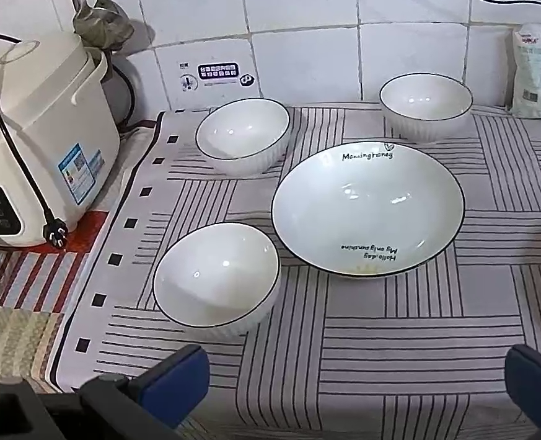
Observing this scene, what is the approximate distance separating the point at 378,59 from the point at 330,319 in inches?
15.18

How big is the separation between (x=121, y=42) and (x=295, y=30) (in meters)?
0.25

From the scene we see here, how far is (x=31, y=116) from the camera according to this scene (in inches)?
18.39

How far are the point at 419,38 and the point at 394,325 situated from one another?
0.40 meters

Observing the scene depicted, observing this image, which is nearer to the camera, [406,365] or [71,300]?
[406,365]

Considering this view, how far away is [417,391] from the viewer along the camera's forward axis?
0.35m

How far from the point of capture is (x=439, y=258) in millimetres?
440

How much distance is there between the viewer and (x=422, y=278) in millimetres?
428

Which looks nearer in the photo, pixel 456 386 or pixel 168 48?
pixel 456 386

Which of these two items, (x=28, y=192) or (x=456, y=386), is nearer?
(x=456, y=386)

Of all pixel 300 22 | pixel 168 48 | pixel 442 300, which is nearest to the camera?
pixel 442 300

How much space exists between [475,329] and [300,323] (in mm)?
160

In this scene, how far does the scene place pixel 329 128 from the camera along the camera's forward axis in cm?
62.1

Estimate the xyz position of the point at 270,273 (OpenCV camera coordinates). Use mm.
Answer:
(0, 47, 411)

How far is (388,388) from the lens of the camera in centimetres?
35.8

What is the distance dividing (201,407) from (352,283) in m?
0.18

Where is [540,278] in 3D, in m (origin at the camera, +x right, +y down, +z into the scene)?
(0.262, 0.057, 0.396)

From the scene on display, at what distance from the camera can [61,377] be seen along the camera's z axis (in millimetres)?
428

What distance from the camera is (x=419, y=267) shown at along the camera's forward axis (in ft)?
1.44

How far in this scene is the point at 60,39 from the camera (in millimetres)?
549

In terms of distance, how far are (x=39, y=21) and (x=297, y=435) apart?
2.267 feet

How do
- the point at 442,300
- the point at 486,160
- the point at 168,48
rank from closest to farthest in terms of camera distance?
1. the point at 442,300
2. the point at 486,160
3. the point at 168,48

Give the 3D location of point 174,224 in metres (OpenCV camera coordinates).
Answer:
(-0.115, 0.004, 0.548)
